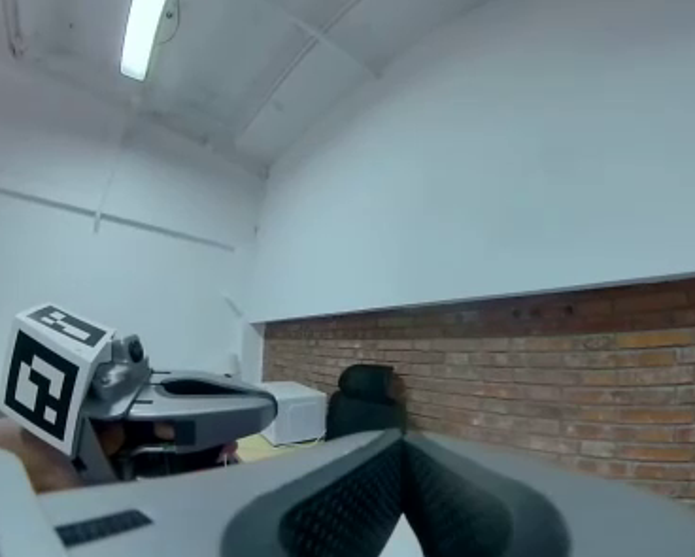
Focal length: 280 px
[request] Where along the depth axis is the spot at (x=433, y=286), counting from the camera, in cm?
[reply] 104.8 cm.
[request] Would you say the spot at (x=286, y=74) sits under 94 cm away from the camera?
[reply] No.
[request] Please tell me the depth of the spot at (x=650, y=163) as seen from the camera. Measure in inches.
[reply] 19.7 in.
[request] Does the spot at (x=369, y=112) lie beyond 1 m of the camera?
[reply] Yes.
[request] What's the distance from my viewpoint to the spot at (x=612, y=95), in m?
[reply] 0.601 m.
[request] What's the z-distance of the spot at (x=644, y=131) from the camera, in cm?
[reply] 51.5 cm.
